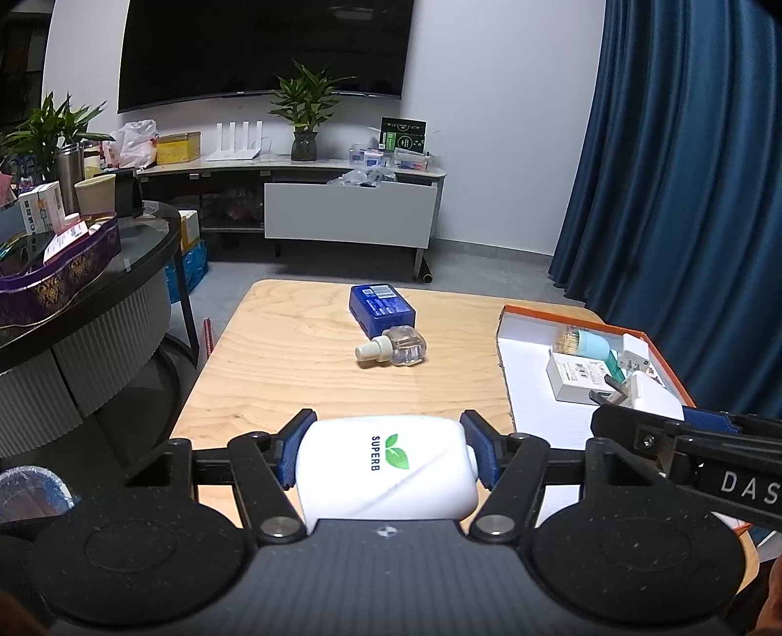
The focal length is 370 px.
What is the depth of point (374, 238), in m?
1.25
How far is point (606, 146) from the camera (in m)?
1.21
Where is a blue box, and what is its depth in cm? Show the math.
Position in the image: (379, 307)
Edge pixels: (353, 314), (404, 300)
Size in the image = √((404 − 353)² + (314 − 300)²) = 53 px
Real size ≈ 6.6 cm
Distance = focal length × real size ÷ size in the image = 370 × 6.6 ÷ 53 = 46.1 cm
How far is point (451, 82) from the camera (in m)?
1.30
